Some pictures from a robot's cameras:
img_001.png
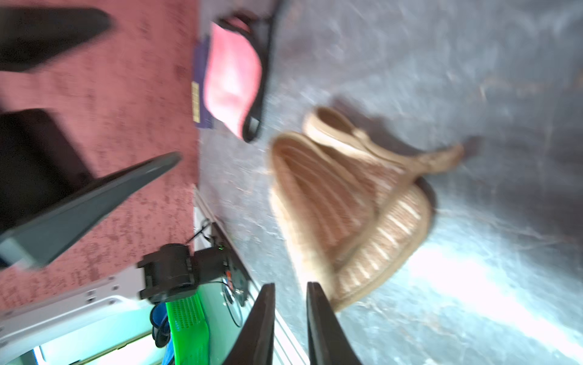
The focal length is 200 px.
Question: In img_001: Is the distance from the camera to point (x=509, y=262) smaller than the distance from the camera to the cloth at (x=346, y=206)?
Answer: Yes.

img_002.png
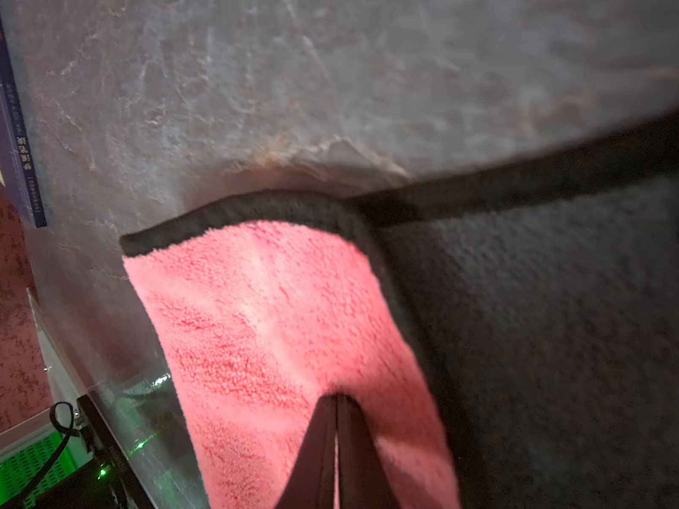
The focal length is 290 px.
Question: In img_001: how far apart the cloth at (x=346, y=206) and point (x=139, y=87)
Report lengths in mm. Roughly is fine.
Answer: 613 mm.

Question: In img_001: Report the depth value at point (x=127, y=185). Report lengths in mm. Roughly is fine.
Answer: 114 mm.

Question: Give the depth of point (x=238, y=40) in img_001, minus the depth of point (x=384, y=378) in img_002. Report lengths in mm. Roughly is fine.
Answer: 214 mm.

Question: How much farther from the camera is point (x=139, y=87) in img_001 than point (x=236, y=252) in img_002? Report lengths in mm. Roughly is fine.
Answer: 430 mm.

